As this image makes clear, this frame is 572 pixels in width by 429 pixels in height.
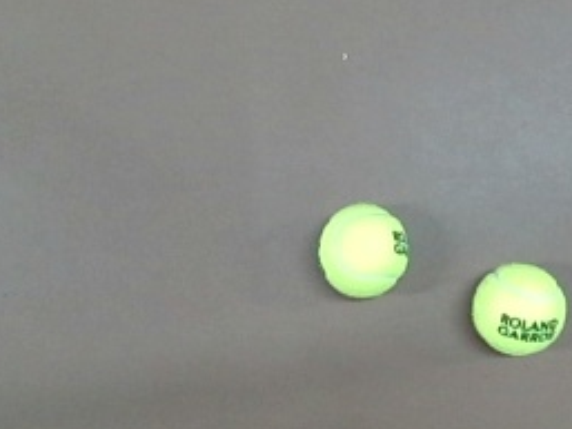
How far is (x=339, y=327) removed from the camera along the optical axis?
0.670m

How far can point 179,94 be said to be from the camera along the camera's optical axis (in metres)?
0.695

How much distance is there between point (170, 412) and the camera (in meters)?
0.691

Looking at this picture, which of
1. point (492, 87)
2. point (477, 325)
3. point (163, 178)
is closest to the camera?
point (477, 325)

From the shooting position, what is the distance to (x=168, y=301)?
69.3cm

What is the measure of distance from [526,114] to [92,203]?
34.6 centimetres

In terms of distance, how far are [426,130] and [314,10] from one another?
0.128 meters

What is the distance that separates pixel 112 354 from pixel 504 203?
328 mm

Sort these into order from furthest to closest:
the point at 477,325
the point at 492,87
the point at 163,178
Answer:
1. the point at 163,178
2. the point at 492,87
3. the point at 477,325

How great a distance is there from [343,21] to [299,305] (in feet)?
0.735

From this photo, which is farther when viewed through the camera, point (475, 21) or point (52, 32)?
point (52, 32)

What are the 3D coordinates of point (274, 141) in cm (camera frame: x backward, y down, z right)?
(-68.1, -5.7, -0.7)

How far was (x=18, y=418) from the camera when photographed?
71.2cm

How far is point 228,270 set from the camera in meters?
0.686

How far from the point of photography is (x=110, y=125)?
2.309 ft

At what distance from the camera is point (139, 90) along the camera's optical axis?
2.298 feet

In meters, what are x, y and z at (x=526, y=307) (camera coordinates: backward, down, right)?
(-0.586, 0.066, 0.168)

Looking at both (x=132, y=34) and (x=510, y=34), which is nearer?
(x=510, y=34)

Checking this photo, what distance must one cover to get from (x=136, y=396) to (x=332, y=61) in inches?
11.96

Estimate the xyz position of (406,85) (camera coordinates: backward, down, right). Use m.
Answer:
(-0.665, -0.100, 0.094)

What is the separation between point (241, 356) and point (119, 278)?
11.4cm

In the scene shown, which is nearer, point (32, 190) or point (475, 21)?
point (475, 21)

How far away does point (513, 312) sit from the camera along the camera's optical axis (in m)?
0.587
